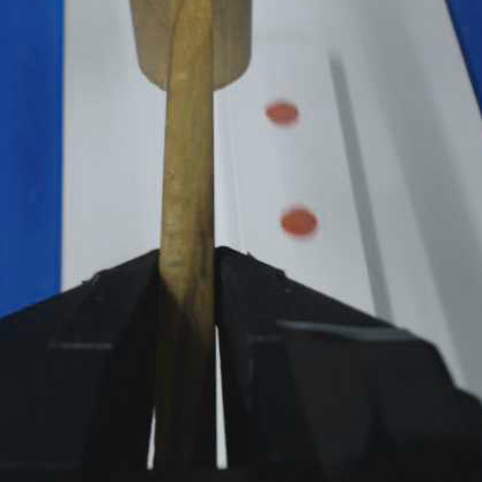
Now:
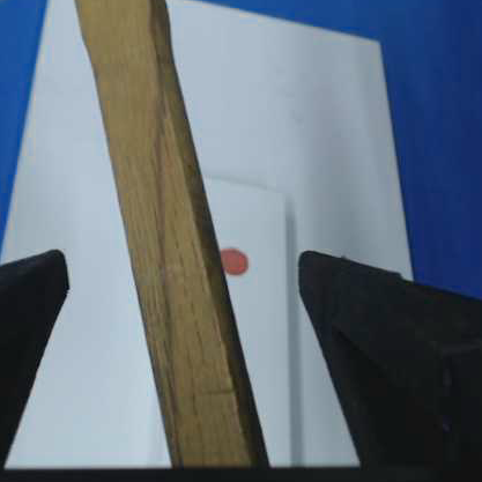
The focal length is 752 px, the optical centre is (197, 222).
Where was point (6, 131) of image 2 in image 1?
[45, 56]
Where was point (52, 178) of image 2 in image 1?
[94, 89]
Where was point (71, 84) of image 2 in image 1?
[98, 4]
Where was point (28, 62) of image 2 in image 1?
out of view
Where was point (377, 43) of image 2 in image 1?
out of view
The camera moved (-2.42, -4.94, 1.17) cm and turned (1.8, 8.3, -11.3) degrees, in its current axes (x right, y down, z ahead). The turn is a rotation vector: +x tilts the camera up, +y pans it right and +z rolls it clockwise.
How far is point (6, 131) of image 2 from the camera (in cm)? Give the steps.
Match in image 1: (45, 56)
Lens distortion: small
Corrected for the turn = (45, 56) rotated by (-1.8, -8.3, 11.3) degrees = (-35, 37)
Parallax in y = 37 - 131 = -94 px
Pixels from centre = 37 - 222 = -185 px
Depth = (focal length · move down - pixels from centre · move ahead) / parallax = (752 · (-4.94) - (-185) · 1.17) / (-94) = (-3714.88 - (-216.45)) / (-94) = -3498.43 / (-94) = 37.2 cm
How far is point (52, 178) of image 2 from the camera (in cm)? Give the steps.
Match in image 1: (94, 89)
Lens distortion: small
Corrected for the turn = (94, 89) rotated by (-1.8, -8.3, 11.3) degrees = (8, 81)
Parallax in y = 81 - 178 = -97 px
Pixels from centre = 81 - 222 = -141 px
Depth = (focal length · move down - pixels from centre · move ahead) / parallax = (752 · (-4.94) - (-141) · 1.17) / (-97) = (-3714.88 - (-164.97)) / (-97) = -3549.91 / (-97) = 36.6 cm
